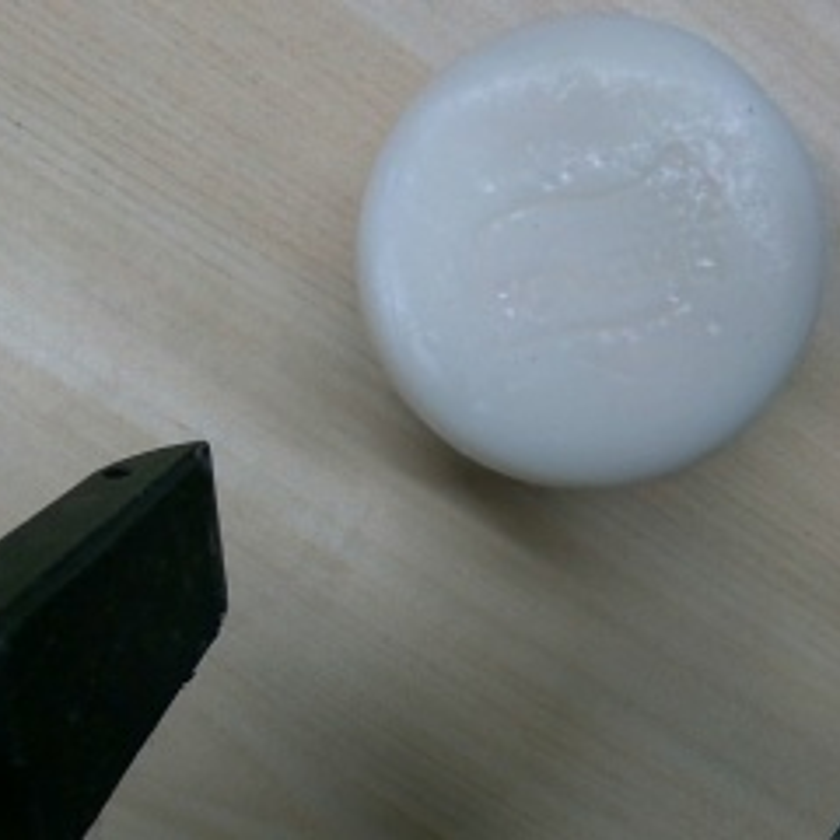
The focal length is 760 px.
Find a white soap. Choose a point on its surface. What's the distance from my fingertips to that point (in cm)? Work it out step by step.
Where the fingertips would meet: pixel (583, 463), depth ≈ 11.2 cm
White soap: pixel (593, 246), depth ≈ 10.0 cm
Ahead = object depth − fingertip depth = 10.0 − 11.2 = -1.2 cm
Right of the fingertips ≈ 0.0 cm
Down from the fingertips ≈ -2.9 cm
Total distance = √(ahead² + right² + down²) = √((-1.2)² + 0.0² + (-2.9)²) = 3.1 cm
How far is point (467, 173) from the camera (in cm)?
10.0
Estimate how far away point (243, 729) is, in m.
0.149
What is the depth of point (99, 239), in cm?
13.7
